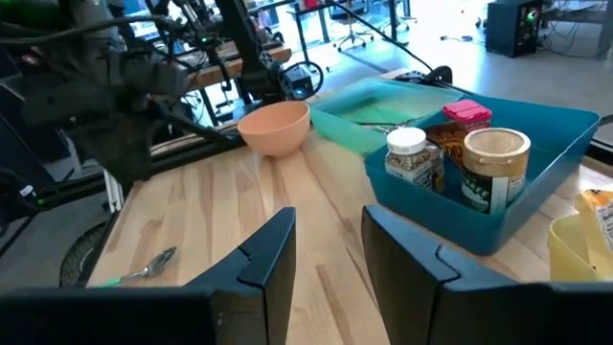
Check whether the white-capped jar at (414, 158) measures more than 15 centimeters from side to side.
No
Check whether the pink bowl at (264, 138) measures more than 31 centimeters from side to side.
No
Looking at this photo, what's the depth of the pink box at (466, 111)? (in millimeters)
I'd estimate 439 millimeters.
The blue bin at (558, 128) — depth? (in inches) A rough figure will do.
I'd say 17 inches.
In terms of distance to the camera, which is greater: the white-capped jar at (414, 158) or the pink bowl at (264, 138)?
The pink bowl is the more distant one.
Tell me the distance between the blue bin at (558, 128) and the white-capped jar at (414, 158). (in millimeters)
Straight line: 239 millimeters.
